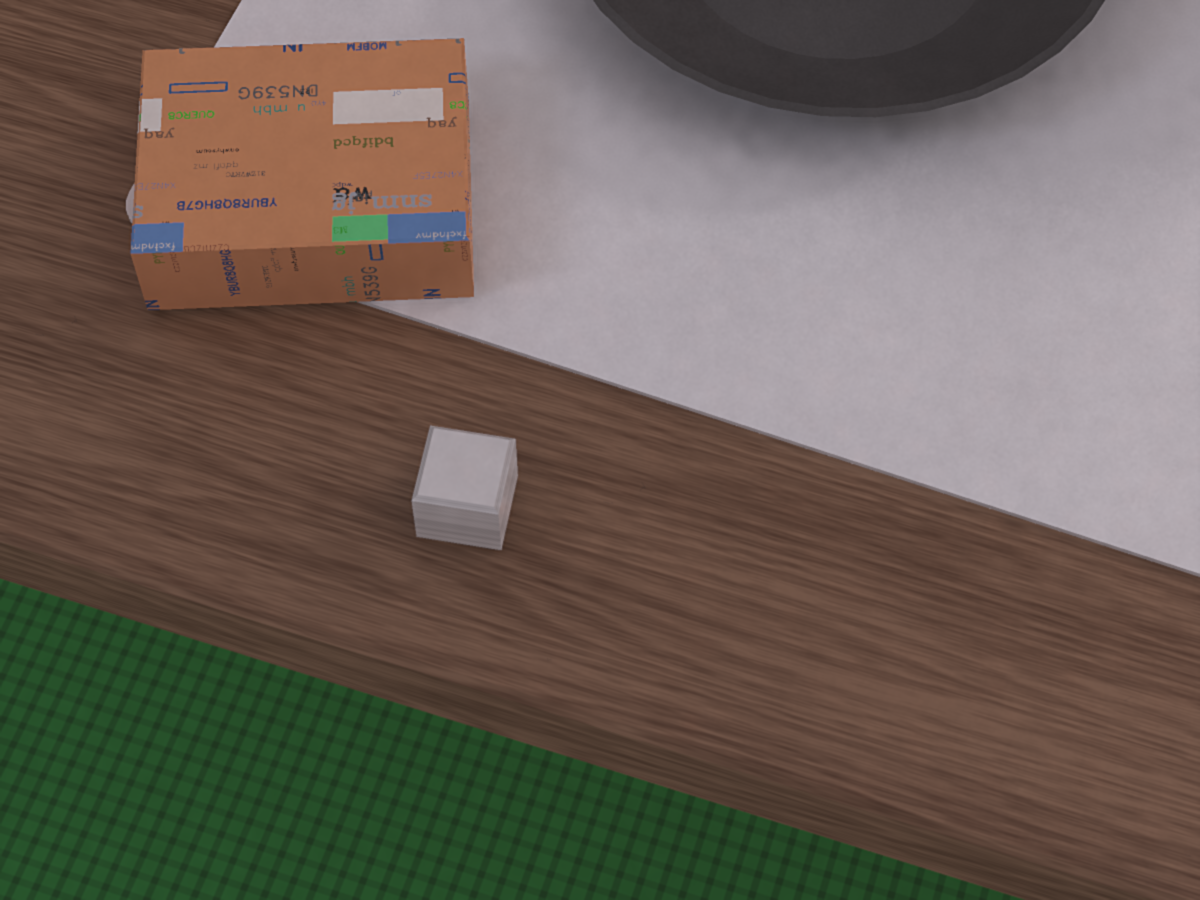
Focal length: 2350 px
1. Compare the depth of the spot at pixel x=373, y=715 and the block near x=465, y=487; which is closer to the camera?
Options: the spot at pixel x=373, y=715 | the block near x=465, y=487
the block near x=465, y=487
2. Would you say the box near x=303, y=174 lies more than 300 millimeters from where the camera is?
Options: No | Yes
Yes
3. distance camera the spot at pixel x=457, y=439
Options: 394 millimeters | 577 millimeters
577 millimeters
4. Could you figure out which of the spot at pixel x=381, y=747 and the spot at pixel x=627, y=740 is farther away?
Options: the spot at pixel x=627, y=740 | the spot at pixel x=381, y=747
the spot at pixel x=381, y=747
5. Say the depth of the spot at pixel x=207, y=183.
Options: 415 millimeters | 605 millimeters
605 millimeters
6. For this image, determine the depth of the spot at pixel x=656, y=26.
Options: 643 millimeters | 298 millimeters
643 millimeters
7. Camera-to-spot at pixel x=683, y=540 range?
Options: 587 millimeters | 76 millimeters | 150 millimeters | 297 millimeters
587 millimeters
